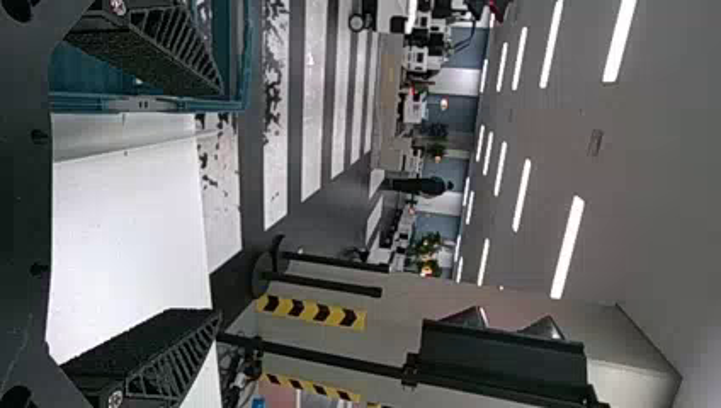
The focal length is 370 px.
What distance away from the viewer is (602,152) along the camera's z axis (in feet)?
11.463

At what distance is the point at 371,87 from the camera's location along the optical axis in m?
5.875

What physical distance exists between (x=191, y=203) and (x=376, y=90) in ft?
19.989

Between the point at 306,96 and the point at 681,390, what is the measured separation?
3.225 metres

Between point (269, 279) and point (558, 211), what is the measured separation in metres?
3.603

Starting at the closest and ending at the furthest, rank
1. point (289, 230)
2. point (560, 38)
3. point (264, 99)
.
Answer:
point (264, 99)
point (289, 230)
point (560, 38)

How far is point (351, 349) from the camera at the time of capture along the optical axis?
8.462ft

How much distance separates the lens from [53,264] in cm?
38.6

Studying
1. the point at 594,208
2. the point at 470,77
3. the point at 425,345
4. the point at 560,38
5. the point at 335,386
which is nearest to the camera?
the point at 425,345

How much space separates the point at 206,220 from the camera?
192.9 cm

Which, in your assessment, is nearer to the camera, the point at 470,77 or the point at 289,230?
the point at 289,230

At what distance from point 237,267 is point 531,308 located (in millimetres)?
2208

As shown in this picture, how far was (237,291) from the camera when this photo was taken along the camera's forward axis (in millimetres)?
2363

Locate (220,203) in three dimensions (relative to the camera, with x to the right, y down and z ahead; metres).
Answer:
(-0.778, 0.005, 2.042)

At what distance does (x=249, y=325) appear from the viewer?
8.485ft

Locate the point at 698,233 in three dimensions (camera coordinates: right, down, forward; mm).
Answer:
(1994, 187, 2160)

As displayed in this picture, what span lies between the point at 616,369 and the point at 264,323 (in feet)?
7.533

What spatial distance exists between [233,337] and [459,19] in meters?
11.114

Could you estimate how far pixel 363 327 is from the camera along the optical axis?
98.70 inches

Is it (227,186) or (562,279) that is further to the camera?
(562,279)

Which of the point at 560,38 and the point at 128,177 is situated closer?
the point at 128,177

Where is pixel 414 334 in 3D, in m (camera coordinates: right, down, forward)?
(0.358, 0.885, 2.468)

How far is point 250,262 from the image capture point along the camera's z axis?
8.236 feet
